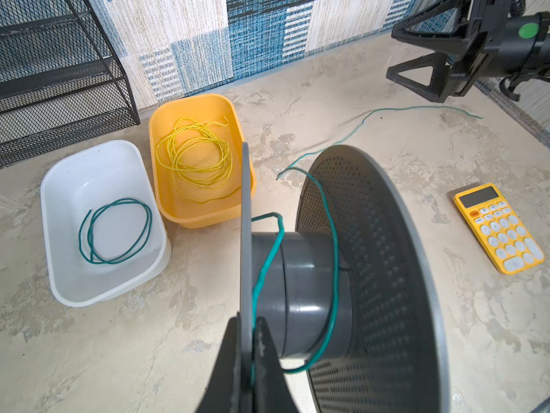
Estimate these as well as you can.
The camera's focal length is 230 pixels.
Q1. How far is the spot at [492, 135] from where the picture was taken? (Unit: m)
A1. 0.551 m

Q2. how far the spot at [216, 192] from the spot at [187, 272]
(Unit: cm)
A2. 14.5 cm

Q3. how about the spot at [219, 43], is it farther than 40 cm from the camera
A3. yep

